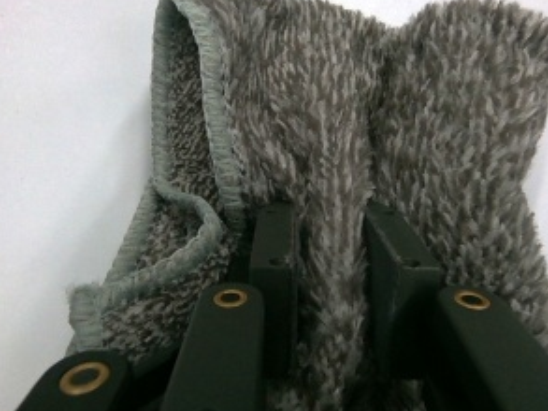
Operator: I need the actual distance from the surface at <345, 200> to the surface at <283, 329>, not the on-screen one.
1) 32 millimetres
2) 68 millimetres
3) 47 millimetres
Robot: 1
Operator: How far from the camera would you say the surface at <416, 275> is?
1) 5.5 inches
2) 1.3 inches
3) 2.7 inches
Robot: 3
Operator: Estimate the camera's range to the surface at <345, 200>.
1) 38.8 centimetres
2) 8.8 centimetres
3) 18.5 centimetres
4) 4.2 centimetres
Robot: 2
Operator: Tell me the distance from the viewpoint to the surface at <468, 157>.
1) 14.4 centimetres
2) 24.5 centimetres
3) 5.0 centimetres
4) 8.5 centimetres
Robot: 4
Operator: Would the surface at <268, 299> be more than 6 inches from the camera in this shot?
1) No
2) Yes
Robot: 1
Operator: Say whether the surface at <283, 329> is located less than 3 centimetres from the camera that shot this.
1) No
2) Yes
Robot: 1
